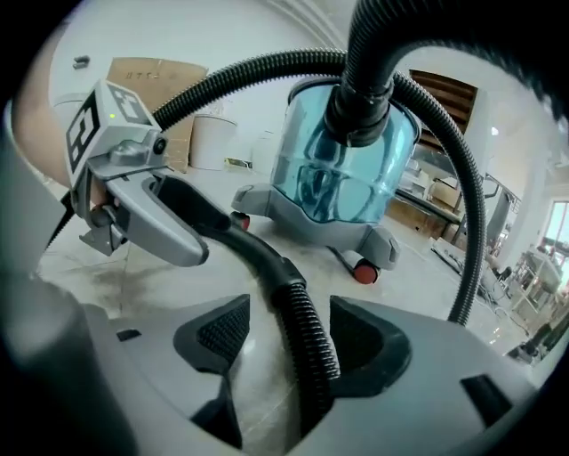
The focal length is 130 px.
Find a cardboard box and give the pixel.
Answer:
[151, 75]

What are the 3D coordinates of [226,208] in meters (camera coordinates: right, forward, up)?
(-0.187, 0.394, 0.065)

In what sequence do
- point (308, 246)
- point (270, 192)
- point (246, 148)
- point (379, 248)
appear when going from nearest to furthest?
point (379, 248), point (270, 192), point (308, 246), point (246, 148)

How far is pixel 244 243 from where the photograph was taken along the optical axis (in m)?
0.210

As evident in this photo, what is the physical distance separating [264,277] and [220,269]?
7.4 cm

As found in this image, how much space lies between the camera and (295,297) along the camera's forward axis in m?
0.142

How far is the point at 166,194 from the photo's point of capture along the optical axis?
0.144m

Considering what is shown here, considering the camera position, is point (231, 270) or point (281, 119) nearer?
point (231, 270)

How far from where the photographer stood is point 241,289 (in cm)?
17.2

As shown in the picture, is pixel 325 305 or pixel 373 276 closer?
pixel 325 305

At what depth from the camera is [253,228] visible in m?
0.307

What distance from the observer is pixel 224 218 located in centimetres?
16.9

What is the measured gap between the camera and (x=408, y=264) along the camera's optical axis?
1.264ft

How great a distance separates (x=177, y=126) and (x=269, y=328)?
0.960 m

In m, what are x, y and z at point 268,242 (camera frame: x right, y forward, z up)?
(-0.036, 0.270, -0.026)

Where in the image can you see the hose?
[307, 342]

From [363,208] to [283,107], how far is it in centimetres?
225.6

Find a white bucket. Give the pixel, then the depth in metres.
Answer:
(213, 138), 0.842 metres

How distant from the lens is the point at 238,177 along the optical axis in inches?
36.13

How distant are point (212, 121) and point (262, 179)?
1.962 ft
